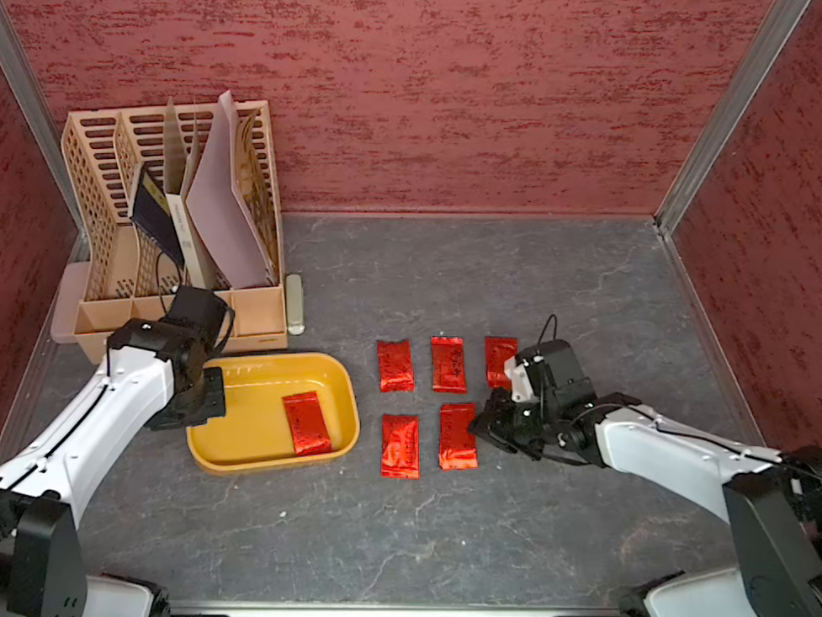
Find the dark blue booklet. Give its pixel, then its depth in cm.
(149, 214), 99.9 cm
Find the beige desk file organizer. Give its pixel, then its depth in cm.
(172, 201), 84.1 cm
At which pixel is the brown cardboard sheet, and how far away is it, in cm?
(173, 140), 101.3 cm
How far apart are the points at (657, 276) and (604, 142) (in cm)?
27.1
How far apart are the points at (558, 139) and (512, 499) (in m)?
0.64
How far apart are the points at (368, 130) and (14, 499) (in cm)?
84.1
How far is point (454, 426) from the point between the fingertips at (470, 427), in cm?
2.5
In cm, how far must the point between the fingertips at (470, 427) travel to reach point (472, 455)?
4.3
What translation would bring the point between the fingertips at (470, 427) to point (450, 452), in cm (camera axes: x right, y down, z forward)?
-3.3, 3.3, -1.8
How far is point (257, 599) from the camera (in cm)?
79.3
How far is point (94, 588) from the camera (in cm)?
53.8
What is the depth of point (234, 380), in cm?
92.6
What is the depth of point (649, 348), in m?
1.05
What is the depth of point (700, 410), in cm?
97.6
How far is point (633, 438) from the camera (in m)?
0.60
